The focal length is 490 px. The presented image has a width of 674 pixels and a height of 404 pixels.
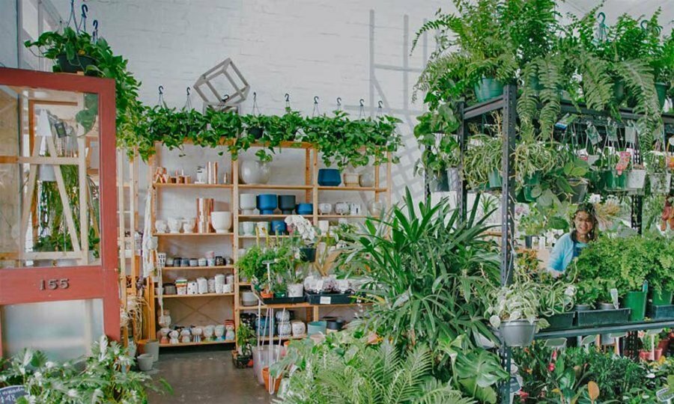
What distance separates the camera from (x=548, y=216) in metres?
2.39

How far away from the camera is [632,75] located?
209 cm

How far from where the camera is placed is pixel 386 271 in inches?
91.1

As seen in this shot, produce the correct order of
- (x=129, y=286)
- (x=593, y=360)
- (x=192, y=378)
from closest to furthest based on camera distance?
(x=593, y=360) → (x=192, y=378) → (x=129, y=286)

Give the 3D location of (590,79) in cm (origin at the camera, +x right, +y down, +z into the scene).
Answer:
(106, -51, 207)

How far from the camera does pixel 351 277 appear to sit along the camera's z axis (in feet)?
8.25

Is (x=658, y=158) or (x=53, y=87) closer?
(x=53, y=87)

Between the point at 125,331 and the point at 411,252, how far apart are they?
325cm

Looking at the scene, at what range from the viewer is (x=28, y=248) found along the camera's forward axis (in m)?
2.54

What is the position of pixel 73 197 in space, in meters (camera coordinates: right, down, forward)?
(-1.39, -0.02, 2.60)

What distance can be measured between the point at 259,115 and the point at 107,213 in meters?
2.85

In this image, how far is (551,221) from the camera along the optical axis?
2.36m

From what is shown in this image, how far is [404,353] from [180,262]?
12.1 feet

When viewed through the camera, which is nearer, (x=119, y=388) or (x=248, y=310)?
(x=119, y=388)

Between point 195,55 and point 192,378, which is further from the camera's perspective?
point 195,55

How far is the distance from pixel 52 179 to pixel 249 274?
1.78 metres

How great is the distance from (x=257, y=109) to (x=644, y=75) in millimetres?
4509

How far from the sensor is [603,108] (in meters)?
2.15

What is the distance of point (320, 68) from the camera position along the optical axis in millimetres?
6160

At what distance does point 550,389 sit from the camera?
2689 mm

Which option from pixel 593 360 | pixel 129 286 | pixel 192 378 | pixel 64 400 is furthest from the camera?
pixel 129 286

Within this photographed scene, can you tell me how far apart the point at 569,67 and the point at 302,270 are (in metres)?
2.65

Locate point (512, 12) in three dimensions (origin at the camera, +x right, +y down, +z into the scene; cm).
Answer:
(75, -81, 210)
